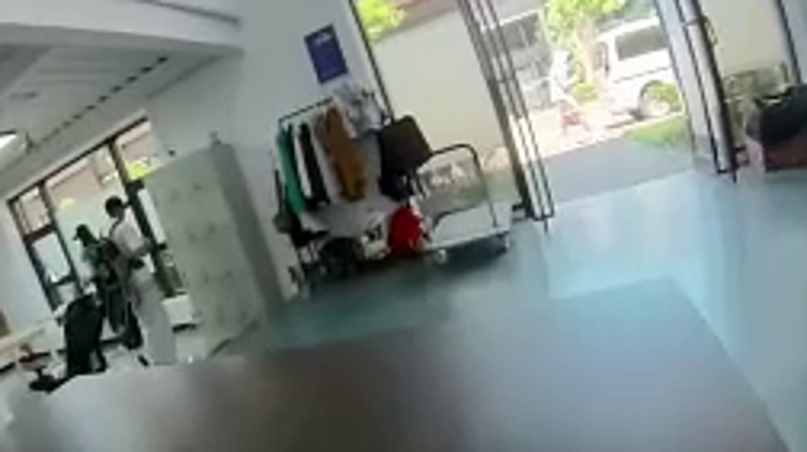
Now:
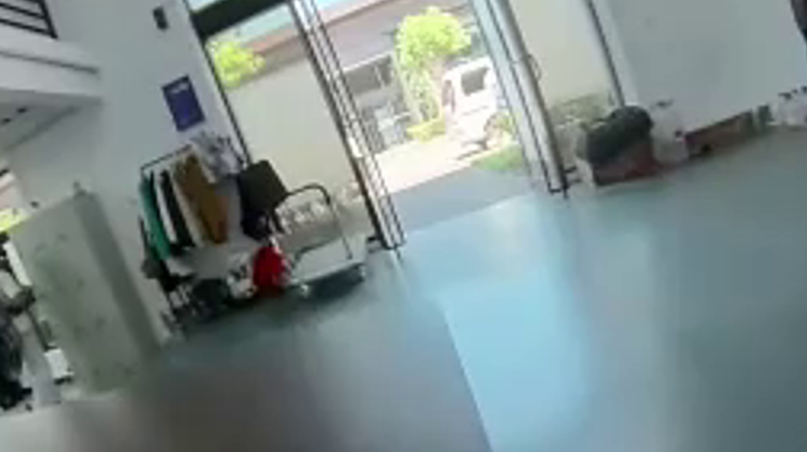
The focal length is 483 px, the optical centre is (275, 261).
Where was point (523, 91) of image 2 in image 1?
[695, 56]
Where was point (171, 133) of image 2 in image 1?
[312, 84]
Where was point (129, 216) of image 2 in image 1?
[265, 168]
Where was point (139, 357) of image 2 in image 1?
[264, 311]
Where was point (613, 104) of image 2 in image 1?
[788, 79]
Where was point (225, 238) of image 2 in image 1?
[362, 196]
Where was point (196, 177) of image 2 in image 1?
[337, 131]
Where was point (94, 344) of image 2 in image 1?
[221, 294]
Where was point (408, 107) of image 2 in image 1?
[565, 68]
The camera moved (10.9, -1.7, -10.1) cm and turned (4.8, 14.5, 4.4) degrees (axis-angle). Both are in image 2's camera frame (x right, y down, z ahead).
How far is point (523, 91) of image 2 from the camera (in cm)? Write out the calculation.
Same point in image 1: (695, 56)
Lens distortion: too large to triangulate
Estimated depth ≈ 345.8 cm
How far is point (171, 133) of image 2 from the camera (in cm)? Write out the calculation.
Same point in image 1: (312, 84)
Lens distortion: small
With the camera's turn undone = (312, 84) rotated by (-4.8, -14.5, -4.4) degrees = (177, 129)
Parallax in x = 177 - 171 = 6 px, too small to triangulate
Estimated depth ≈ 432.9 cm
